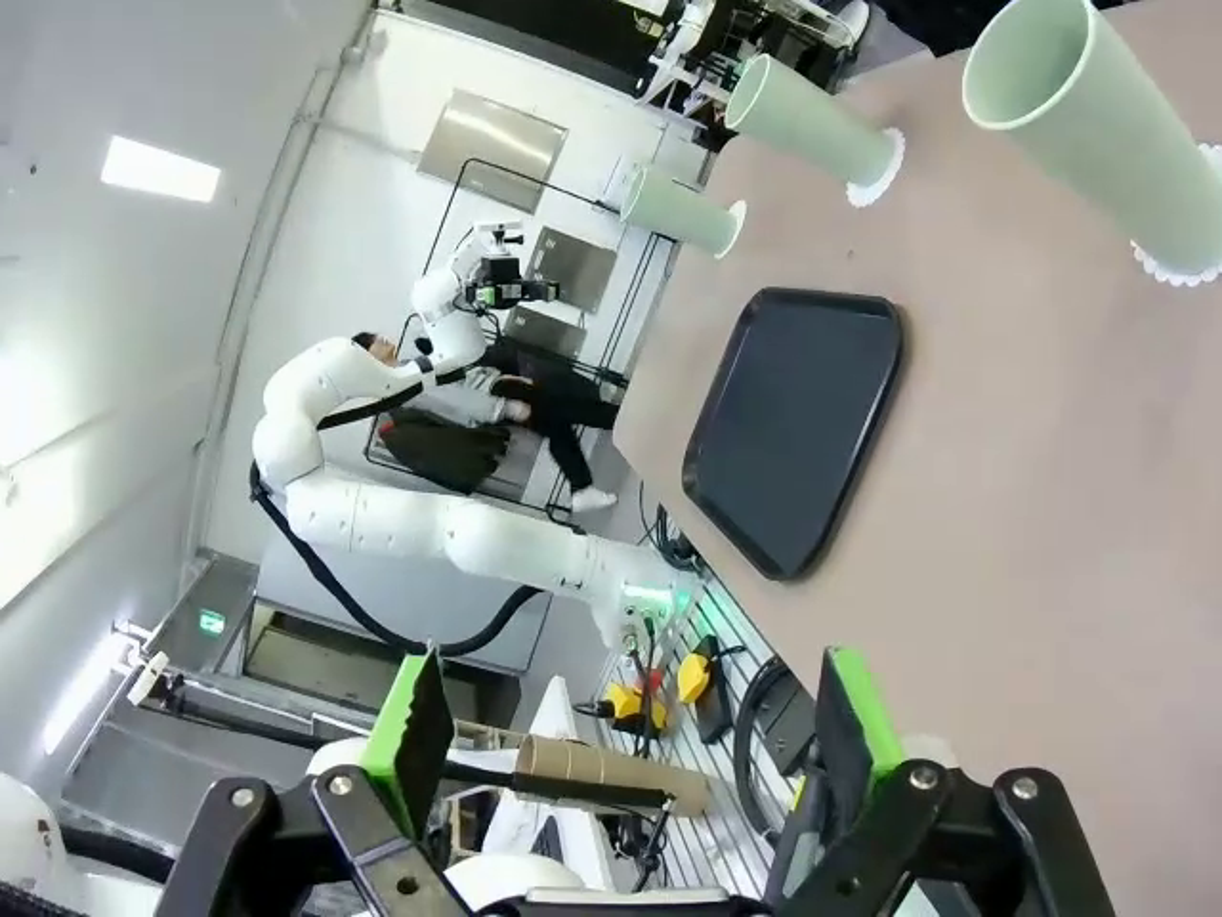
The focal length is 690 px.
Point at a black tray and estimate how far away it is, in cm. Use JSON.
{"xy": [808, 371], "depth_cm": 66.2}
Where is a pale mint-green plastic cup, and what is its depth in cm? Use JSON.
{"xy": [774, 106], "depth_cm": 56.2}
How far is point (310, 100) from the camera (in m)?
3.687
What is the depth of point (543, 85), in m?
3.988
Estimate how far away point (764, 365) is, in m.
0.759
